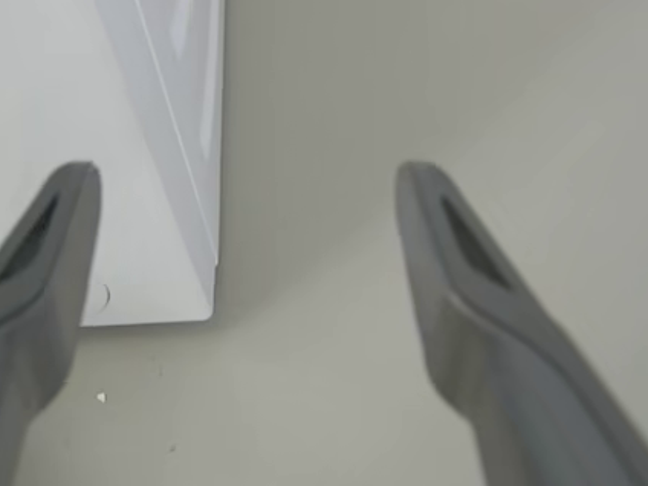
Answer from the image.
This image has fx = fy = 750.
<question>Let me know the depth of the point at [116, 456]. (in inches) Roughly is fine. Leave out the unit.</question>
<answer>20</answer>
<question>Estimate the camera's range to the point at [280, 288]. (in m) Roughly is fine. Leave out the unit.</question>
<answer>0.55</answer>
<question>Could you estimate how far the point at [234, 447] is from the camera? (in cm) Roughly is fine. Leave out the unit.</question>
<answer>50</answer>
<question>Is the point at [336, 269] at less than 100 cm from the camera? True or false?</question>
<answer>True</answer>
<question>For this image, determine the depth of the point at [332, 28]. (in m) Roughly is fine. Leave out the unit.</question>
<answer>0.69</answer>
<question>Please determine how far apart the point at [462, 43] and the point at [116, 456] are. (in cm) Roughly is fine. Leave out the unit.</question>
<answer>44</answer>
